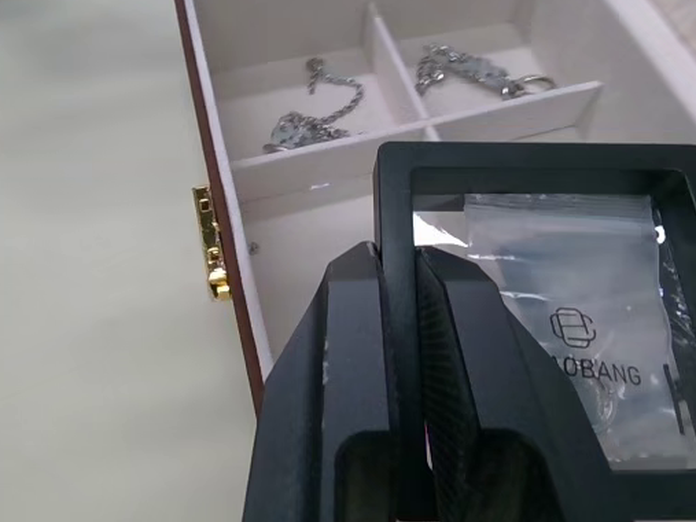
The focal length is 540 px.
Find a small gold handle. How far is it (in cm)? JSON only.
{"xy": [213, 257], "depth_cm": 16.1}
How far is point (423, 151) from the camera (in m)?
0.110
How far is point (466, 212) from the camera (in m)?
0.115
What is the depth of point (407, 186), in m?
0.108
